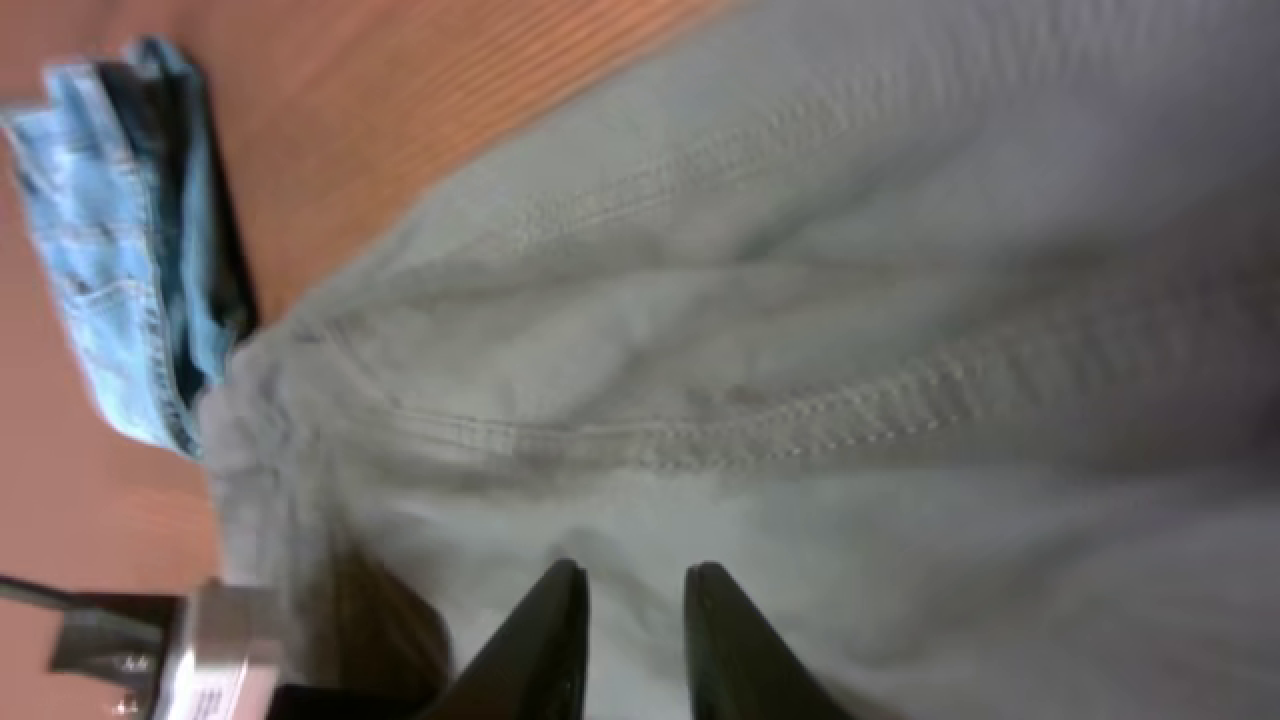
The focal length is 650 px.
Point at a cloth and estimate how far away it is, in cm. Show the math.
Position in the image: (123, 191)
Endpoints: (91, 63), (197, 455)
Size in the image = sqrt((197 - 91)^2 + (455 - 63)^2) = 406 px
True size: about 22.3 cm
Distance from the camera = focal length * true size / size in the image = 650 * 22.3 / 406 = 35.7 cm
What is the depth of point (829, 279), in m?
0.148
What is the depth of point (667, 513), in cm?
18.6
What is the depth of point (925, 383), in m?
0.136
